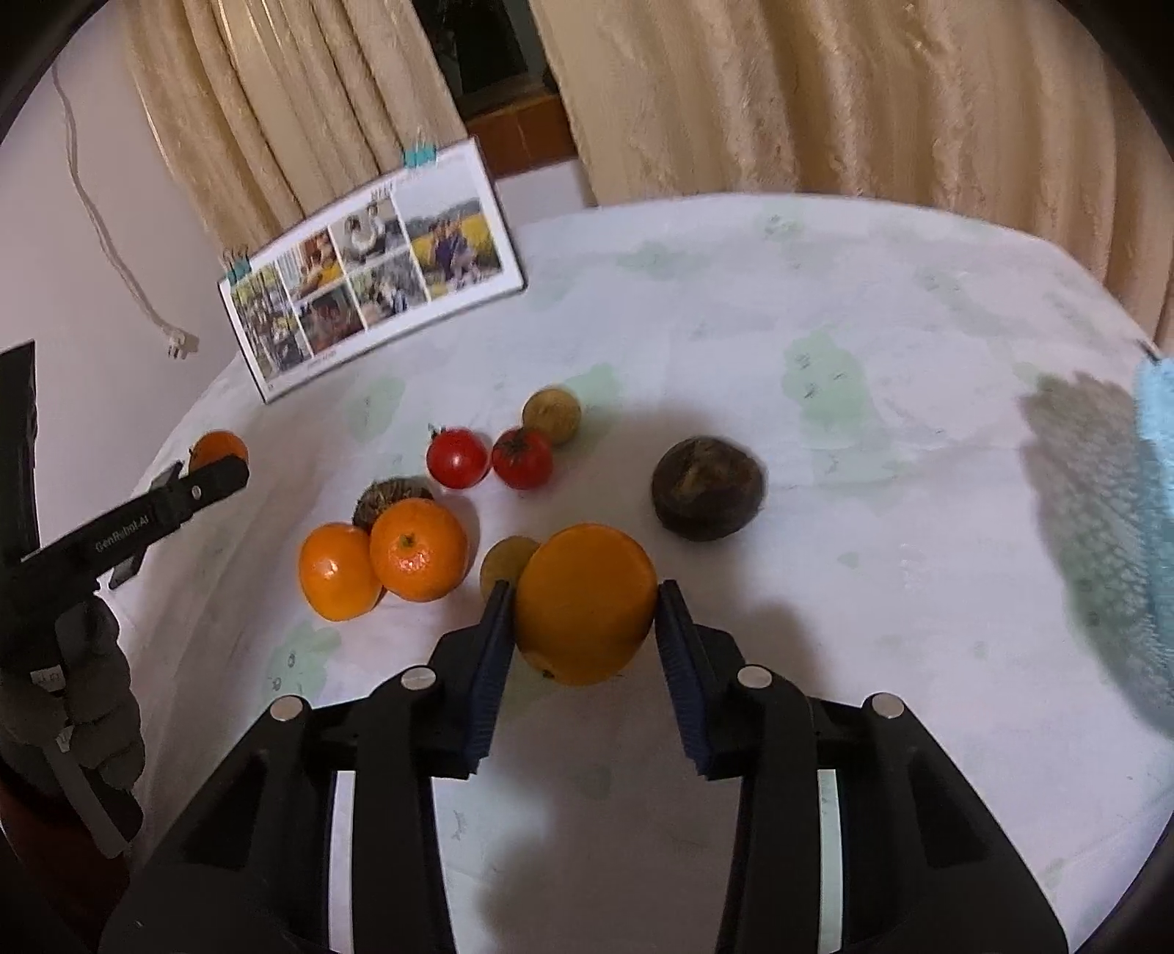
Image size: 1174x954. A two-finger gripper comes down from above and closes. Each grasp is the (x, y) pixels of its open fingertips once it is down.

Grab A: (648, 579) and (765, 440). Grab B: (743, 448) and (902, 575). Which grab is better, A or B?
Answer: A

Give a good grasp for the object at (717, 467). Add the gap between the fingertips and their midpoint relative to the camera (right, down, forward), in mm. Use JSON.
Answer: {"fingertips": [[626, 503], [792, 489]], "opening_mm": 62, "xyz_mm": [46, 6, 160]}

